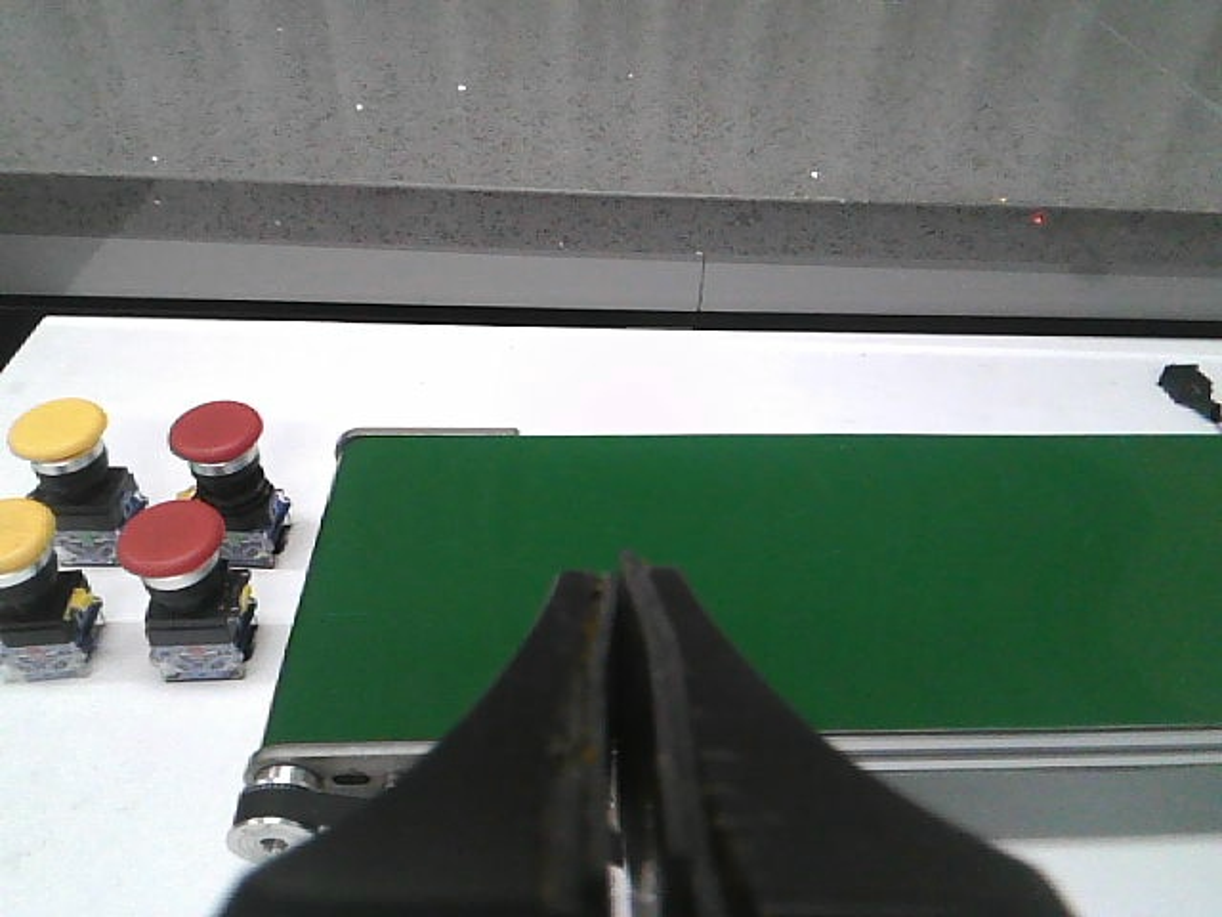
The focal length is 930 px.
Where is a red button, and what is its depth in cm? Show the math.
Pixel: (214, 430)
Opposite edges: (170, 432), (260, 432)
Size in pixels = 260 − 170 = 90 px
True size ≈ 3.7 cm
Distance from the camera = focal length × true size / size in pixels = 930 × 3.7 / 90 = 38.2 cm
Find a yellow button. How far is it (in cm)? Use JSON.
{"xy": [58, 430], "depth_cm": 39.9}
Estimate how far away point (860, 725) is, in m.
0.31
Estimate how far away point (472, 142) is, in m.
0.58
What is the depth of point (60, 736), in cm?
36.9
